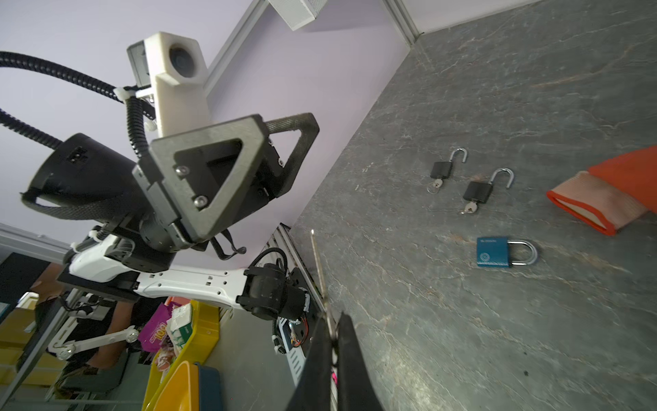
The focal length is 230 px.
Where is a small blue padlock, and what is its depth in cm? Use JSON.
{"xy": [491, 246], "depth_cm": 30.2}
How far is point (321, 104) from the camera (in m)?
0.698
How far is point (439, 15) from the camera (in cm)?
63.1
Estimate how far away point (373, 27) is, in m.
0.700
